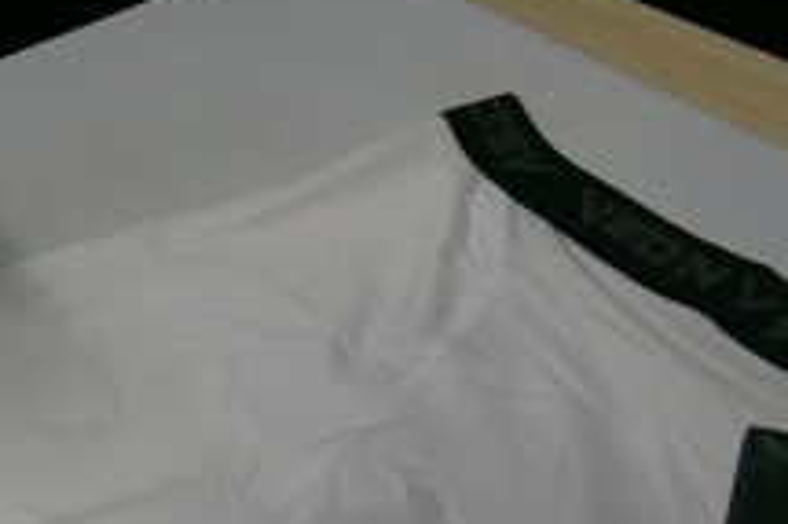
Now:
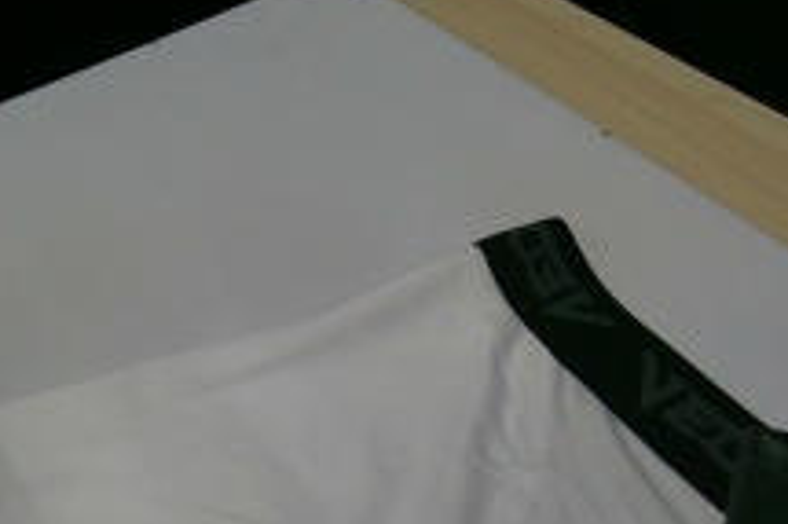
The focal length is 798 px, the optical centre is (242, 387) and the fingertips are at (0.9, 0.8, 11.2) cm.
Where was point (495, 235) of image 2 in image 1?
[457, 107]
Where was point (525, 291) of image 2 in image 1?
[483, 149]
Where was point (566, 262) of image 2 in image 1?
[517, 127]
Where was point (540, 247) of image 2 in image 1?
[495, 115]
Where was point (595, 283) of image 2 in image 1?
[542, 143]
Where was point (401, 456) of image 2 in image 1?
[381, 270]
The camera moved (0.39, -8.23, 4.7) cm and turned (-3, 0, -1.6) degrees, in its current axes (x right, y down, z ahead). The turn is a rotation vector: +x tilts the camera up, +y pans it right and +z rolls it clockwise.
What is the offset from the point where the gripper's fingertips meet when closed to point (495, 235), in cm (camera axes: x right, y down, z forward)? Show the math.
Same point in image 1: (457, 107)
Lens distortion: small
Corrected for the turn = (457, 107) rotated by (3, 0, 1.6) degrees = (470, 65)
Disparity in y = 65 - 235 = -170 px
Pixels from centre = 65 - 387 = -322 px
Depth = (focal length × move down - pixels from centre × move ahead) / disparity = (798 × (-8.23) - (-322) × 4.7) / (-170) = (-6567.54 - (-1513.4)) / (-170) = -5054.14 / (-170) = 29.7 cm
Right of the camera = (x - centre x) × depth / focal length = (495 - 242) × 29.7 / 798 = 9.4 cm
Down from the camera = (y - centre y) × depth / focal length = (235 - 387) × 29.7 / 798 = -5.7 cm
Offset = (right, down, depth) - fingertips = (9.4, -5.7, 29.7) - (0.9, 0.8, 11.2) = (8.5, -6.5, 18.5) cm
Between the fingers? no
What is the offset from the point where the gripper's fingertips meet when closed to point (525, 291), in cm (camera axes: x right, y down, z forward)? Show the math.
Same point in image 1: (483, 149)
Lens distortion: small
Corrected for the turn = (483, 149) rotated by (3, 0, 1.6) degrees = (494, 110)
Disparity in y = 110 - 291 = -181 px
Pixels from centre = 110 - 387 = -277 px
Depth = (focal length × move down - pixels from centre × move ahead) / disparity = (798 × (-8.23) - (-277) × 4.7) / (-181) = (-6567.54 - (-1301.9)) / (-181) = -5265.64 / (-181) = 29.1 cm
Right of the camera = (x - centre x) × depth / focal length = (525 - 242) × 29.1 / 798 = 10.3 cm
Down from the camera = (y - centre y) × depth / focal length = (291 - 387) × 29.1 / 798 = -3.5 cm
Offset = (right, down, depth) - fingertips = (10.3, -3.5, 29.1) - (0.9, 0.8, 11.2) = (9.4, -4.3, 17.9) cm
Between the fingers? no
